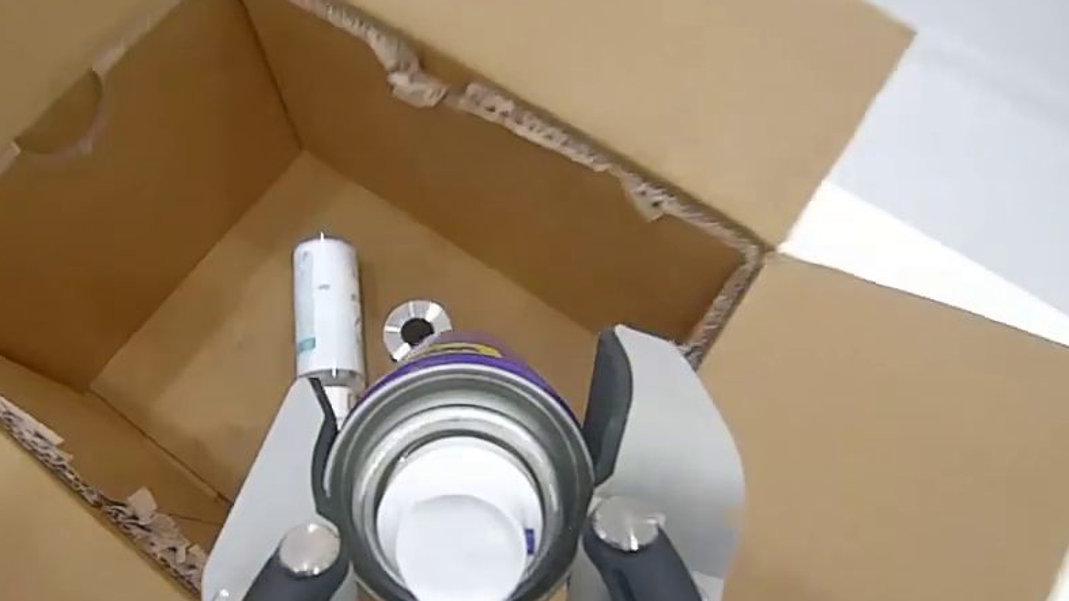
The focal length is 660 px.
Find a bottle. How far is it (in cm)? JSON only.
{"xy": [328, 303], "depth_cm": 37.7}
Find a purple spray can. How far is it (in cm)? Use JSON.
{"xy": [459, 467], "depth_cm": 9.0}
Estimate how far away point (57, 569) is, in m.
0.22
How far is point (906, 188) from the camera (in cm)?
115.6
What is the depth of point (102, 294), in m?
0.38
